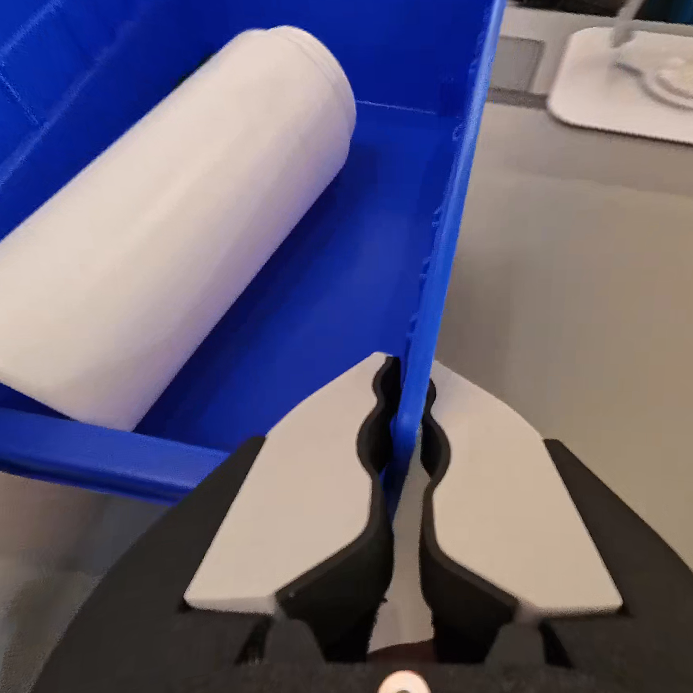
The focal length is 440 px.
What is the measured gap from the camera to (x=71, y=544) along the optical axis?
22.7 centimetres

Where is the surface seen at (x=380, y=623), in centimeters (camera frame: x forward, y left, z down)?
(18.0, -1.6, 12.4)

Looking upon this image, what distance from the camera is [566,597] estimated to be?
5.6 centimetres

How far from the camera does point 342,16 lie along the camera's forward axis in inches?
11.06

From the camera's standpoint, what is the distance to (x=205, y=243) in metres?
0.191

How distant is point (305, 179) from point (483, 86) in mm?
95

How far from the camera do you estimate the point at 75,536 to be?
229mm

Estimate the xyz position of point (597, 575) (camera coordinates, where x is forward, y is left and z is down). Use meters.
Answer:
(0.058, -0.039, 0.035)

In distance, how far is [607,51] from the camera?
0.415 metres

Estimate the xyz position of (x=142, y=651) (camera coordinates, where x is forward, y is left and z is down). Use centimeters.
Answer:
(5.7, 2.6, 4.0)

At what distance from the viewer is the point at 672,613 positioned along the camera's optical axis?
2.01 inches

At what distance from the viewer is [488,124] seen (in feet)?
1.250

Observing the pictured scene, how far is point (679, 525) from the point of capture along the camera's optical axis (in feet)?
0.585
